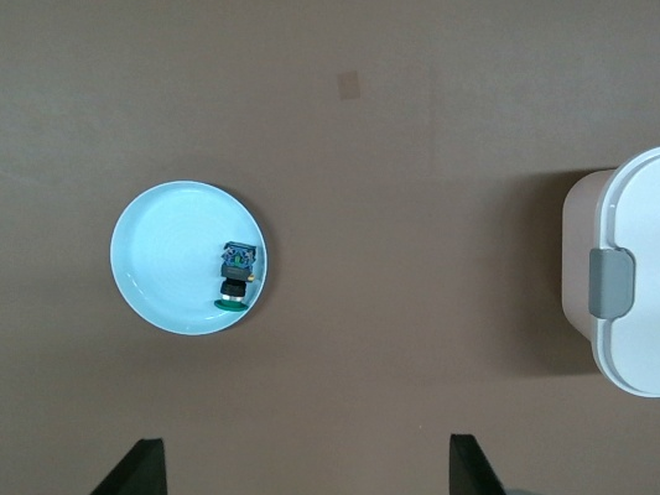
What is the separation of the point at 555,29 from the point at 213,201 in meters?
0.440

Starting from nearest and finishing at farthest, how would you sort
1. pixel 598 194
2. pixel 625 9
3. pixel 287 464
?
pixel 598 194, pixel 625 9, pixel 287 464

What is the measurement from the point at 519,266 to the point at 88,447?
610mm

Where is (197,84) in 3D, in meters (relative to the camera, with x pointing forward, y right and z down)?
(0.561, -0.153, -0.187)

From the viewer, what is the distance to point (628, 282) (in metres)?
0.432

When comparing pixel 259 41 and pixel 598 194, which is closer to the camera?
pixel 598 194

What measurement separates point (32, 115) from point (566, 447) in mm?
787

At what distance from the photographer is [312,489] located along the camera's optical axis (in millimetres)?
637

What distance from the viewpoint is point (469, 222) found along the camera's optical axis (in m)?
0.577

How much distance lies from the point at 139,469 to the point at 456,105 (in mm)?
522

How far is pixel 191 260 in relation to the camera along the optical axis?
591 millimetres

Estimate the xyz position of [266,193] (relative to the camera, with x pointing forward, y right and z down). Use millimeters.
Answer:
(578, -75, -64)

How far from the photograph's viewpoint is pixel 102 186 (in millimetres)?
582

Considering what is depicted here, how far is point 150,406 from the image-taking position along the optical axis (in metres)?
0.624

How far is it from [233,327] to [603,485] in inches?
21.27

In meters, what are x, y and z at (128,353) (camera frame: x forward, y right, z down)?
(0.614, -0.258, 0.136)

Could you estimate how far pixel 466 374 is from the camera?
0.607 meters

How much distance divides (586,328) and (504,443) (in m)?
0.219

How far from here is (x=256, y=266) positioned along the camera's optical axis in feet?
1.911

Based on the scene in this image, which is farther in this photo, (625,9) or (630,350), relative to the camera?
(625,9)

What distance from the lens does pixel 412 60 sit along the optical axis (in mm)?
550

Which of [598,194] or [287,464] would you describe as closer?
[598,194]

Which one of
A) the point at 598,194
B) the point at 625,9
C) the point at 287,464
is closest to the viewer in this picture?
the point at 598,194
